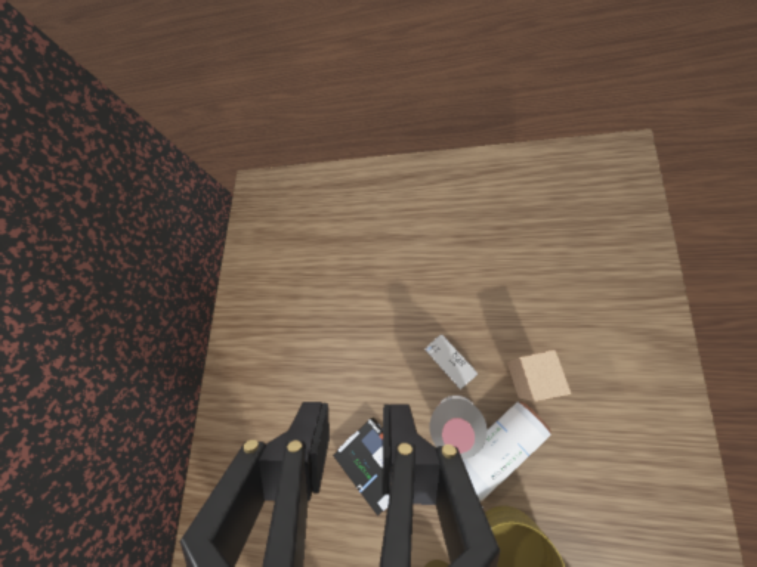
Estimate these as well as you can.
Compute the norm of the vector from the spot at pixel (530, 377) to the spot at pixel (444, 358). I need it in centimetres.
Around 12.4 centimeters
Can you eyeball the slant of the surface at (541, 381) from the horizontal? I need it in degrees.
Around 0°
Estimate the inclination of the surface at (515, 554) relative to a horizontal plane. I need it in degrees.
Around 0°
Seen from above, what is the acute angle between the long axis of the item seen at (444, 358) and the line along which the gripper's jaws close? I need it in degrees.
Around 49°
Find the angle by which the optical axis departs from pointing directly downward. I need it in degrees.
Around 20°
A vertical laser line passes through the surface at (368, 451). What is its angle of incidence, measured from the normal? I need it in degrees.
Around 0°
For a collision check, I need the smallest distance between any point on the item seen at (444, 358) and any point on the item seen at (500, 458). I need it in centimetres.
Around 6.0 centimeters
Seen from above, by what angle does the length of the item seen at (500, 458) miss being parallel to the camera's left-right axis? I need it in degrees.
Around 41°
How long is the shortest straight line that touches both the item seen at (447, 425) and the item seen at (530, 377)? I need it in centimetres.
Around 6.0 centimeters
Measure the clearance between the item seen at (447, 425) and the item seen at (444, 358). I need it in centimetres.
Around 0.9 centimeters
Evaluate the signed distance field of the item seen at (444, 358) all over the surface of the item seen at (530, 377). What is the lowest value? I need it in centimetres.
Around 4.7 centimeters
